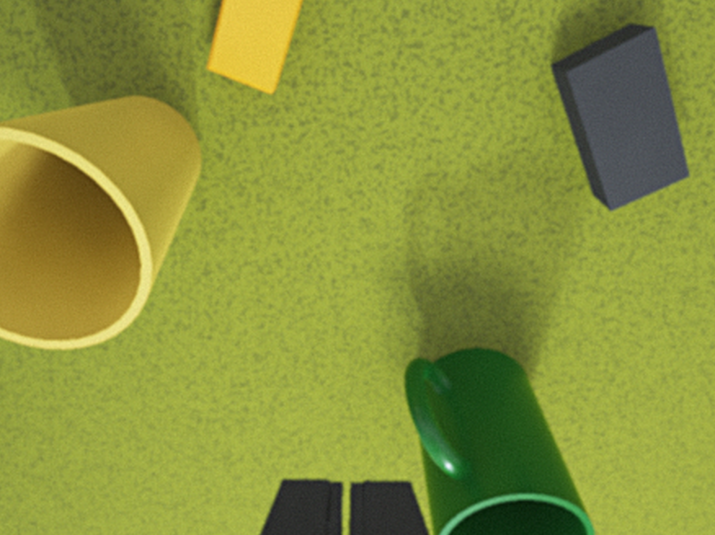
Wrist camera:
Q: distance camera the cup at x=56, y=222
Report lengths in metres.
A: 0.22 metres
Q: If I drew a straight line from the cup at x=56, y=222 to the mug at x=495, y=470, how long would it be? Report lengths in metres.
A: 0.21 metres
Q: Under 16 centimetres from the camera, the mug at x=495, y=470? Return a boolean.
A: False
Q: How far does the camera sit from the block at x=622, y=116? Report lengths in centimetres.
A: 23 centimetres
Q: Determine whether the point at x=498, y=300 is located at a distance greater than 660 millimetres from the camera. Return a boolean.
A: False
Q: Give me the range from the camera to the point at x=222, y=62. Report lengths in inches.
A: 9 inches
